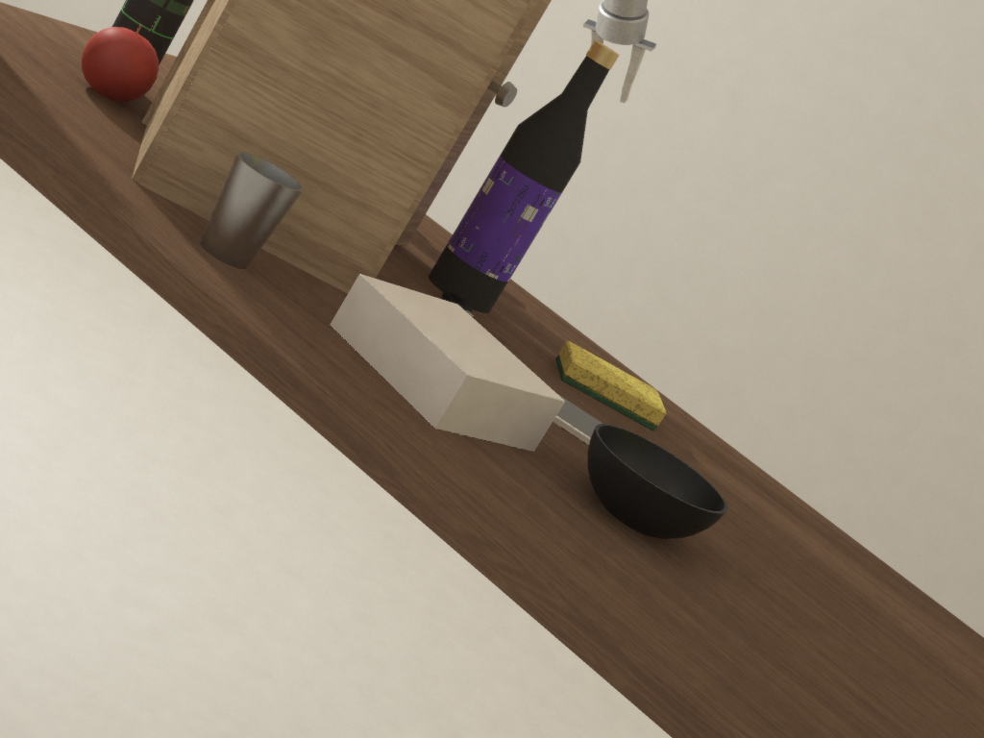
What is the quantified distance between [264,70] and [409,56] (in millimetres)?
130

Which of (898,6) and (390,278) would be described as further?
(898,6)

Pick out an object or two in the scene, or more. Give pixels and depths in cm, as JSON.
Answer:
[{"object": "sponge", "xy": [610, 385], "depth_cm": 196.8}, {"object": "bowl", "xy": [643, 496], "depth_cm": 159.4}]

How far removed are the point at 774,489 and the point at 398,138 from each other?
1.907 feet

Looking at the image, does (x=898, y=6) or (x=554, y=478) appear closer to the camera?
(x=554, y=478)

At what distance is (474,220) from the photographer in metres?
2.01

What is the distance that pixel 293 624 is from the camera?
3323 millimetres

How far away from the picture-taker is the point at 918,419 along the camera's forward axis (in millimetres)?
4719

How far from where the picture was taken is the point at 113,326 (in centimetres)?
416.4

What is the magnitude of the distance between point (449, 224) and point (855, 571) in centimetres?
318.4

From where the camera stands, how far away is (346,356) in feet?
5.35

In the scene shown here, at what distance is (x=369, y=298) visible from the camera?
1.66 metres

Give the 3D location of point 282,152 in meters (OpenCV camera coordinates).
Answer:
(-0.190, -0.197, 1.762)

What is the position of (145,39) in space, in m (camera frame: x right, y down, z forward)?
(-0.352, -0.335, 1.975)

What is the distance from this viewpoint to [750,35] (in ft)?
15.59

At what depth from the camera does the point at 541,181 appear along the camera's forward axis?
6.529ft

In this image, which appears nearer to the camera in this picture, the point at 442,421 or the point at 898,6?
the point at 442,421

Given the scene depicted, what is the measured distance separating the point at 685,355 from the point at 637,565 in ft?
10.97
